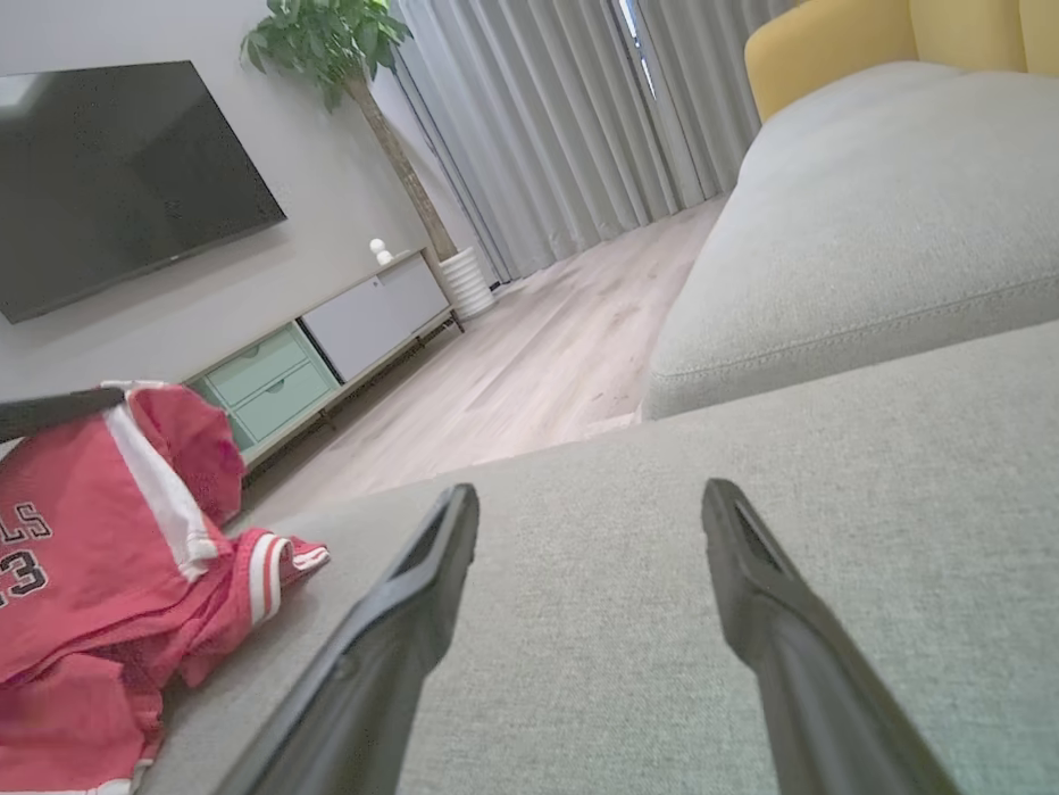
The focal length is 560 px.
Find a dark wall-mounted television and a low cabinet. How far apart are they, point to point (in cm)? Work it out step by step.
Dark wall-mounted television: pixel (71, 171), depth ≈ 186.5 cm
Low cabinet: pixel (343, 341), depth ≈ 236.6 cm
Gap in the image plane ≈ 91.7 cm
Depth gap = 236.6 - 186.5 = 50.1 cm
Total distance = sqrt(gap in the image plane^2 + depth gap^2) = sqrt(91.7^2 + 50.1^2) = 104.5 cm
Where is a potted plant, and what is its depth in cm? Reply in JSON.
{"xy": [332, 33], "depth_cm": 267.1}
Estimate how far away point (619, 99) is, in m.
3.184
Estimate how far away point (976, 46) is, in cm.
123.9
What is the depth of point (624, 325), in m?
1.896
